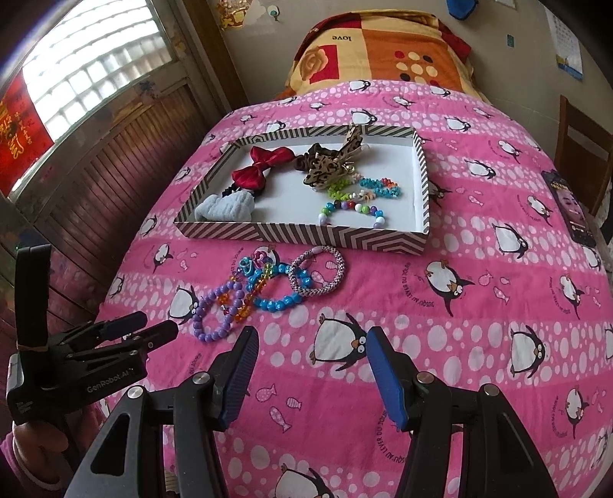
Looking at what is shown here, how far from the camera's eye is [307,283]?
0.758ft

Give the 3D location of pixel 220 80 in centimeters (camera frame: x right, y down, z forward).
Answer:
(-32.3, -69.6, 60.4)

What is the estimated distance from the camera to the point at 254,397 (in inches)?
7.40

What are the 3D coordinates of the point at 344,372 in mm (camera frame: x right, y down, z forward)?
(30, 84, 185)

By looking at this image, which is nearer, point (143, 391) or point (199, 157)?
point (143, 391)

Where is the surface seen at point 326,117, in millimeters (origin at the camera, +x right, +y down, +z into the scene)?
(38, -319, 413)

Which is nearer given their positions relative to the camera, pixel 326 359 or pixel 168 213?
pixel 326 359

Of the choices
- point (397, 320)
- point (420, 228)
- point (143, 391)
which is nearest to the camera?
point (143, 391)

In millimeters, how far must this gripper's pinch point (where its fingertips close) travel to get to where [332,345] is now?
79

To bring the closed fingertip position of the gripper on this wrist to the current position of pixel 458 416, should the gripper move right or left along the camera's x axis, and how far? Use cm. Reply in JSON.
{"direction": "right", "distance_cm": 5.3}

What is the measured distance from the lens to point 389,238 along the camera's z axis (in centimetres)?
21.1

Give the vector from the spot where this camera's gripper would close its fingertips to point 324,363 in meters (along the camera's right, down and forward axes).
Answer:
(0.012, 0.043, 0.064)

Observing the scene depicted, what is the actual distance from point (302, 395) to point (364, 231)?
0.511 ft

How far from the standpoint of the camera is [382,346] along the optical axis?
0.098 metres

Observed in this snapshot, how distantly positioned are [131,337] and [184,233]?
0.211m

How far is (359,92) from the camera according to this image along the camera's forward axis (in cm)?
41.7

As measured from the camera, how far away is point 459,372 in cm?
15.8

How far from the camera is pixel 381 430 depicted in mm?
151

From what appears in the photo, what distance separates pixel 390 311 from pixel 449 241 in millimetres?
109

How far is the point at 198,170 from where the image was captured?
0.426m

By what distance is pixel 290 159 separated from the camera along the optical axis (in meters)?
0.337

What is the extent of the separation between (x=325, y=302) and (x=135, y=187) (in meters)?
0.580

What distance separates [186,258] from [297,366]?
22.0cm

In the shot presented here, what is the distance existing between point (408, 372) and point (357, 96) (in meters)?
0.556

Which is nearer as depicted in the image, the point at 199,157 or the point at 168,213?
the point at 168,213

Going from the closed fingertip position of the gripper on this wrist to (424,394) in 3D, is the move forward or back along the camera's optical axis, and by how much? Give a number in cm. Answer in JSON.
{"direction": "back", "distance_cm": 6.2}

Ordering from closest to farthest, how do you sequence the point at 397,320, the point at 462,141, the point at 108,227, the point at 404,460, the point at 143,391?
the point at 143,391 < the point at 404,460 < the point at 397,320 < the point at 462,141 < the point at 108,227
